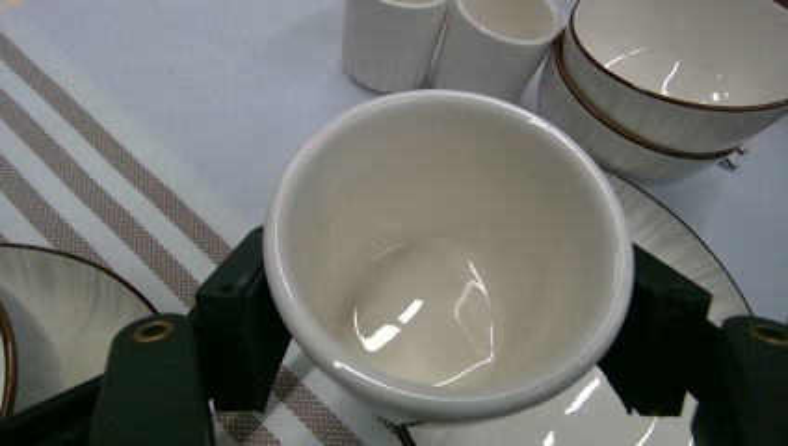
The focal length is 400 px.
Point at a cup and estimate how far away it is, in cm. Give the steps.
Pixel: (523, 21)
Edge pixels: (445, 35), (545, 54)
Size in pixels = √((545 - 445)² + (54 - 35)²) = 102 px
True size ≈ 5.8 cm
Depth = focal length × true size / size in pixels = 400 × 5.8 / 102 = 22.7 cm
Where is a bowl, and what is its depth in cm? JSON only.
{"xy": [446, 246], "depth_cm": 11.9}
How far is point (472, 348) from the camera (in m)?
0.103
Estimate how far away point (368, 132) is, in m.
0.088
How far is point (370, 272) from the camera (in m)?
0.115
